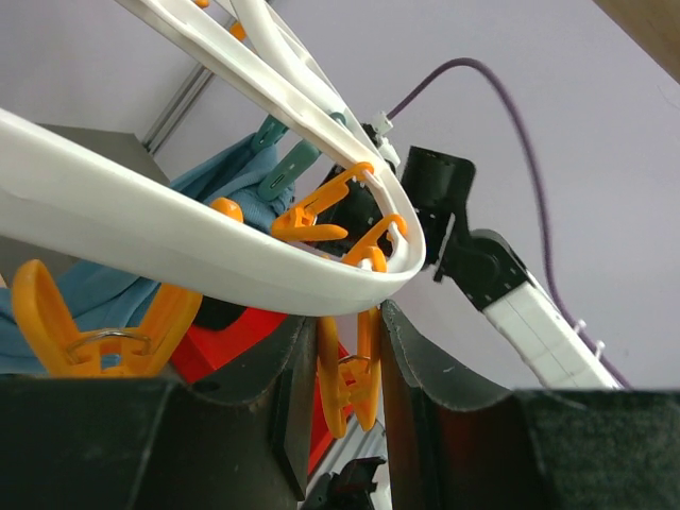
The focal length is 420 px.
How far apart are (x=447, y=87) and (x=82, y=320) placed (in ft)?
2.125

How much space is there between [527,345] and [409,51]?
1.837 ft

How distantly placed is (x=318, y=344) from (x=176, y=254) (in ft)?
0.223

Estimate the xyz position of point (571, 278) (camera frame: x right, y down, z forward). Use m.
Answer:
(0.381, 0.039, 0.695)

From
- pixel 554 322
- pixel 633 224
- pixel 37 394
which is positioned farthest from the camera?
pixel 633 224

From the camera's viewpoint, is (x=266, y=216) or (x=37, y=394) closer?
(x=37, y=394)

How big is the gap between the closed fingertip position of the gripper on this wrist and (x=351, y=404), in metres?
0.035

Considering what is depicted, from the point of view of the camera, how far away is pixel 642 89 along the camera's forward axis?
61.8 cm

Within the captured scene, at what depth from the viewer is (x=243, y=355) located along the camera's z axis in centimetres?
9.4

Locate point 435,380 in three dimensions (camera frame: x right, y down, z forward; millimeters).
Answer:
(17, 23, 78)

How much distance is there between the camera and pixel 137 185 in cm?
6.7

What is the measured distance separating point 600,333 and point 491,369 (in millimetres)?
192

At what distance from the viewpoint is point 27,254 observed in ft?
1.753

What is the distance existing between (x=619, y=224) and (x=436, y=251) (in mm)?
428

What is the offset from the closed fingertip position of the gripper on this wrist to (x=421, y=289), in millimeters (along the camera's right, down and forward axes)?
(142, 45, 633)

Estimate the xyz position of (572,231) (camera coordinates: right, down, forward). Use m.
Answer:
(0.376, -0.041, 0.683)

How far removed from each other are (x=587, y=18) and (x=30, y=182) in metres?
0.788

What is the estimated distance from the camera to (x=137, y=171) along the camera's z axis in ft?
2.698

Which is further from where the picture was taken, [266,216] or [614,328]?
[614,328]

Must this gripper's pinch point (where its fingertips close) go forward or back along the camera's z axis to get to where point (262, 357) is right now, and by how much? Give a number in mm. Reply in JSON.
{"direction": "back", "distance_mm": 57}

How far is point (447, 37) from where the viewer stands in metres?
0.704

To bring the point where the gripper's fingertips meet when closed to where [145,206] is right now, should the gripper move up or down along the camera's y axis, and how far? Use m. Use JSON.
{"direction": "up", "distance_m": 0.027}

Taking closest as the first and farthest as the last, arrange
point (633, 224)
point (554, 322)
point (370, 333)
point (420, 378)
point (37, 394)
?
point (37, 394) < point (420, 378) < point (370, 333) < point (554, 322) < point (633, 224)

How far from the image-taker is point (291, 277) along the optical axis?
94 millimetres

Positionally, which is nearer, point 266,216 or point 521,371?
point 266,216

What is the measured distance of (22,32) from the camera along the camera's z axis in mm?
577

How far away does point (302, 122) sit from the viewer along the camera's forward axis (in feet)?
0.571
